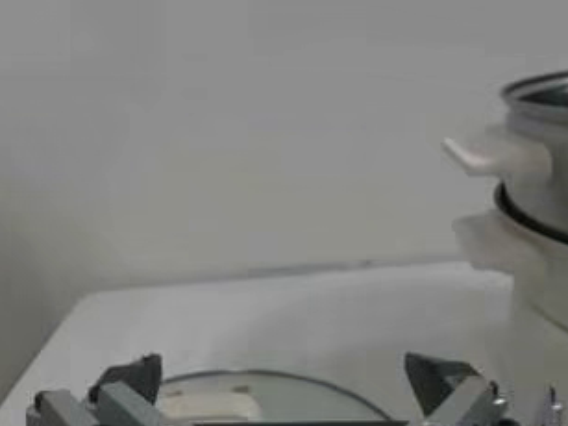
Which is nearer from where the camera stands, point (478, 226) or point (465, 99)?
point (478, 226)

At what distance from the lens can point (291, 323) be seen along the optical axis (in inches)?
23.47

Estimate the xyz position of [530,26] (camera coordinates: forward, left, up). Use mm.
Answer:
(643, -254, 192)

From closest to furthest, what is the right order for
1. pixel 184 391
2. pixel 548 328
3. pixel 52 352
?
pixel 548 328 → pixel 184 391 → pixel 52 352

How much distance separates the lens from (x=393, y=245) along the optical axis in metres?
0.713

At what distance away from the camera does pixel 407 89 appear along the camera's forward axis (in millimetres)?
662

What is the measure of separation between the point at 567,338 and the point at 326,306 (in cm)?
30.3

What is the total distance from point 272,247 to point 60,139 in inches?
10.70

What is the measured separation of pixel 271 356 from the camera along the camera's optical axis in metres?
0.537

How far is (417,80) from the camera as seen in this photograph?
2.164ft

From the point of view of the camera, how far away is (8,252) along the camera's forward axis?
0.714 m

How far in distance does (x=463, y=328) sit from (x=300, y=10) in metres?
0.357

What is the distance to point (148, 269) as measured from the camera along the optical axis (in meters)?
0.721

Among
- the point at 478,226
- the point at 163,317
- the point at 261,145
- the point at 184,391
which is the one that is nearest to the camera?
the point at 478,226

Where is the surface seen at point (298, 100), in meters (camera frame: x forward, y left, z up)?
(0.665, -0.015, 0.121)

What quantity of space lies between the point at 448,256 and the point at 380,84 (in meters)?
0.215

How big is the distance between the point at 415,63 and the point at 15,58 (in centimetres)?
43.2

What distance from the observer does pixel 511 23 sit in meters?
0.643

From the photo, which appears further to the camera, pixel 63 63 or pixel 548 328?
pixel 63 63

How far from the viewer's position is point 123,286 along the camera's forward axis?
0.727 m

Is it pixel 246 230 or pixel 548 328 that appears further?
pixel 246 230

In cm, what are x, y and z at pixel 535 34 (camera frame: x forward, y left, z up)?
(64.6, -26.1, 18.5)

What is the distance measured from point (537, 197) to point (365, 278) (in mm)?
347
